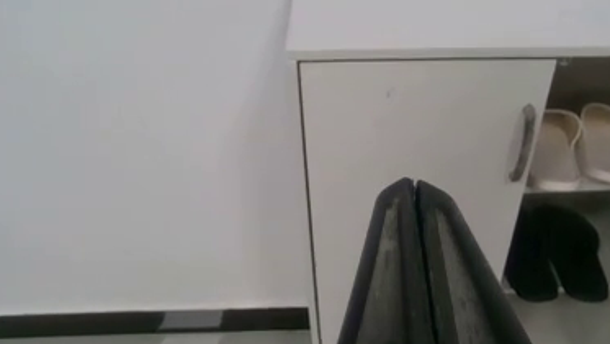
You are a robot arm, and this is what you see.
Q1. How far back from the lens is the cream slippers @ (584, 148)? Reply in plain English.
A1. The distance from the camera to the cream slippers @ (584, 148) is 24.4 inches.

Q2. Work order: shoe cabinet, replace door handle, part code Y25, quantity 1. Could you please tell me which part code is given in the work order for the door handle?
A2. The part code for the door handle is Y25.

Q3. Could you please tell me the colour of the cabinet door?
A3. White

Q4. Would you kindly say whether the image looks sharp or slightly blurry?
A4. Slightly blurry

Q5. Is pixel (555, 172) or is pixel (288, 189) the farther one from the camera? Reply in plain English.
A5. Checking pixel (555, 172) against pixel (288, 189), the farther from the camera turns out to be pixel (288, 189).

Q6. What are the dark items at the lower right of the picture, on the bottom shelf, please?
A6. A pair of dark shoes

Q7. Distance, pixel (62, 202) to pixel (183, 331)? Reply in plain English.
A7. The vector from pixel (62, 202) to pixel (183, 331) has a length of 13.8 inches.

